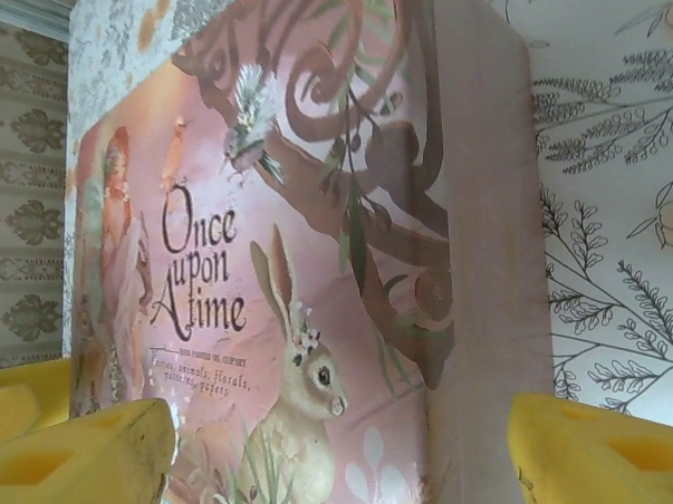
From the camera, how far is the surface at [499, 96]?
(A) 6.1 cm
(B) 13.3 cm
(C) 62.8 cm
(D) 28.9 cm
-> B
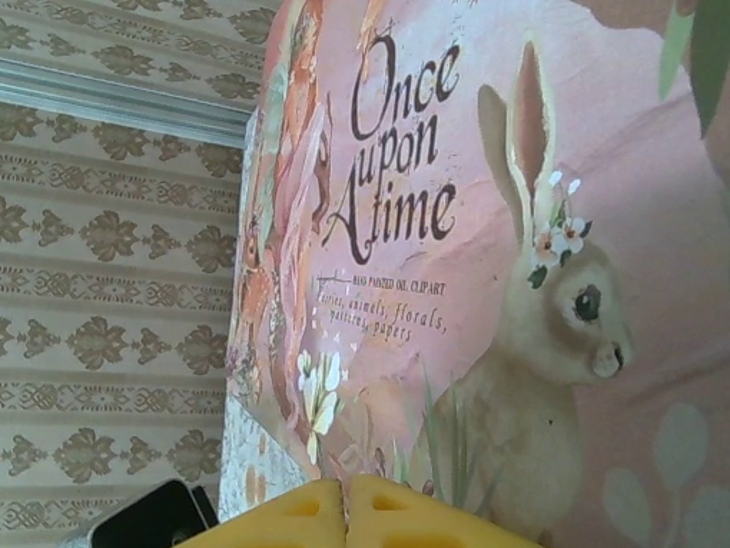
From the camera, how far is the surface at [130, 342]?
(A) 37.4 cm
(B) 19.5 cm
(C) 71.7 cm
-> C
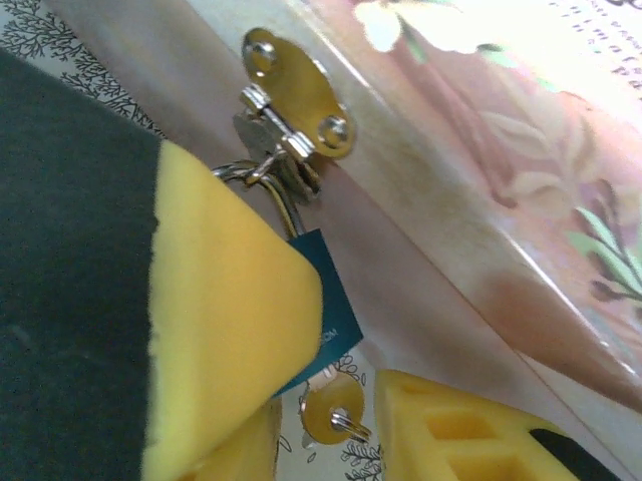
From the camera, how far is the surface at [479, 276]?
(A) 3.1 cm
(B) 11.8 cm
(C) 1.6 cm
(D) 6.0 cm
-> D
